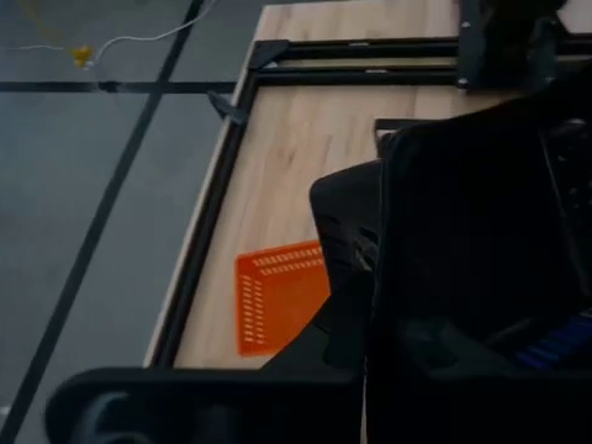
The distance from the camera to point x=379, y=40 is 1.9 ft.
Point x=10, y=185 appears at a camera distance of 6.5 ft.
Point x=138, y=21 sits 7.4 ft from the camera.
